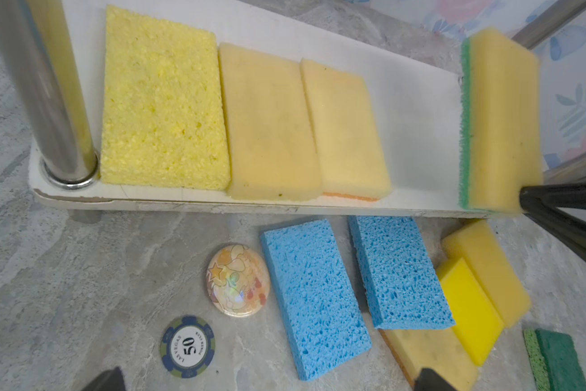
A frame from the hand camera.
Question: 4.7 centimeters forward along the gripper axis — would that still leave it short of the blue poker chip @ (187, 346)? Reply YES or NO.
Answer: YES

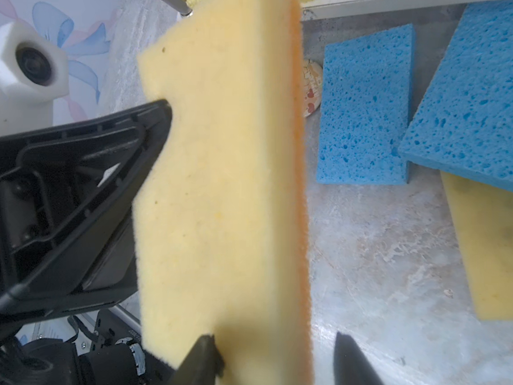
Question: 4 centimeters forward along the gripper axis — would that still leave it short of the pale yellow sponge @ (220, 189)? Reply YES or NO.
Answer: NO

